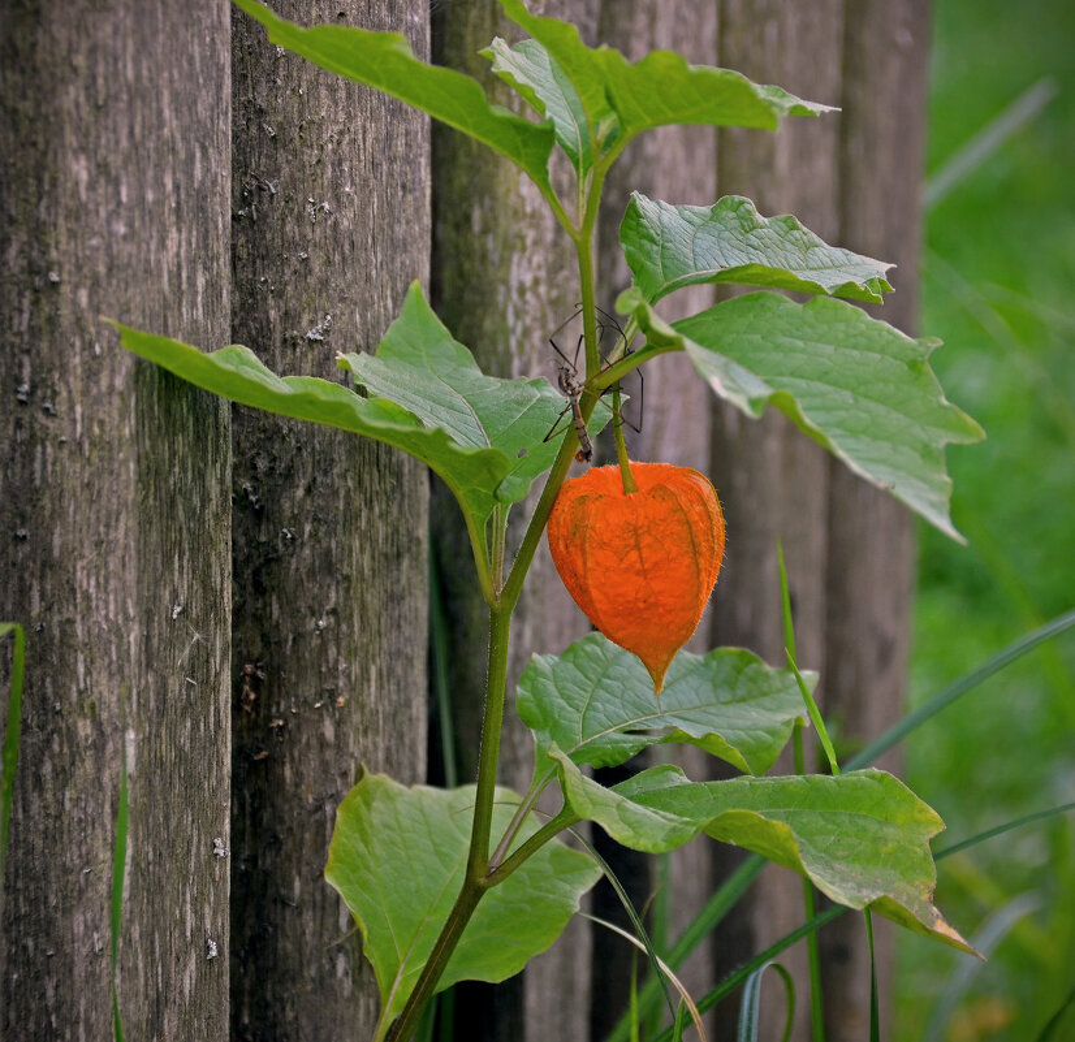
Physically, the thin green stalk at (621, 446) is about 26 millimetres in length.
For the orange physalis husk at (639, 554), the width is 39 millimetres.
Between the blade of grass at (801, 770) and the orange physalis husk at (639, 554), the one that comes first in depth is the orange physalis husk.
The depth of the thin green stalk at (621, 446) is 415 millimetres.
